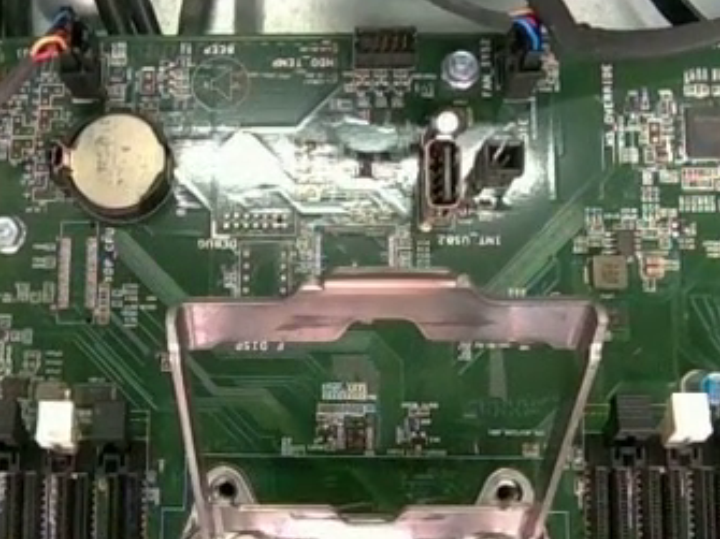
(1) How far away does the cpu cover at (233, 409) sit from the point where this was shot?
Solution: ~16.8 centimeters
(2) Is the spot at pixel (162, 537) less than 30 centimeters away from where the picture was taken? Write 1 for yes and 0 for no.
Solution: 1
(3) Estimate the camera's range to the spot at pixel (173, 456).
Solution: ~16.6 centimeters
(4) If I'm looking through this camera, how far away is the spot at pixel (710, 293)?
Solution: ~17.8 centimeters
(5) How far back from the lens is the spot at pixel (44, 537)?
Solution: ~15.9 centimeters
